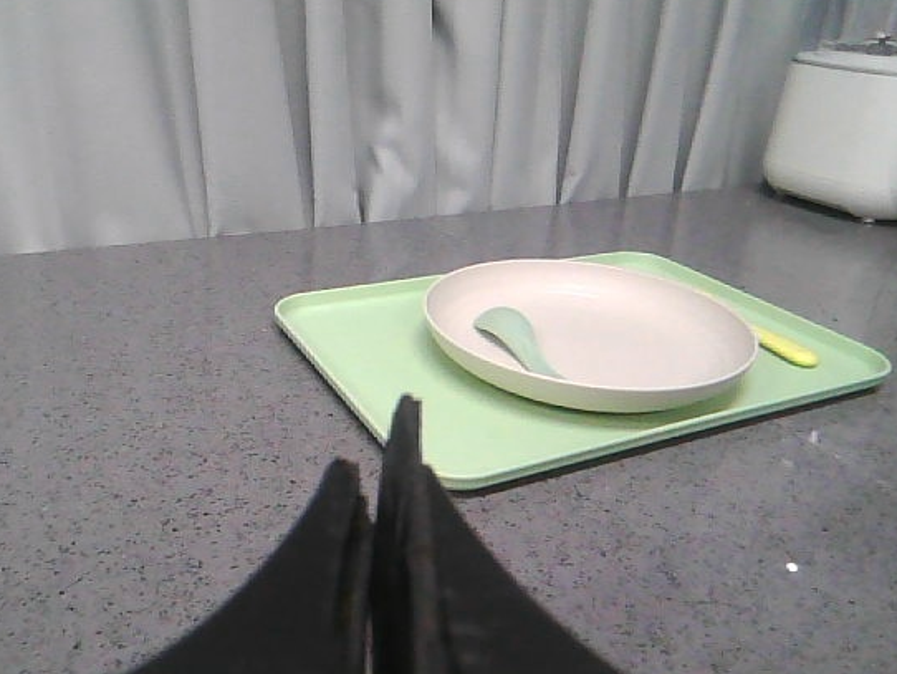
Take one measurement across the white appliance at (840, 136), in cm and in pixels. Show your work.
Real size ~ 18.9 cm
Edge pixels: (840, 45), (840, 209)
Size in the image = 209 - 45 = 164 px
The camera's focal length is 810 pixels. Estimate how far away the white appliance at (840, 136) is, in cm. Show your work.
Depth = focal length * real size / size in the image = 810 * 18.9 / 164 = 93.3 cm
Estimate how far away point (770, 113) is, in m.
1.054
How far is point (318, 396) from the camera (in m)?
0.506
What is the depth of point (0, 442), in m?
0.447
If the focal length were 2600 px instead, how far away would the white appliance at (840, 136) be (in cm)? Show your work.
Depth = focal length * real size / size in the image = 2600 * 18.9 / 164 = 299.6 cm
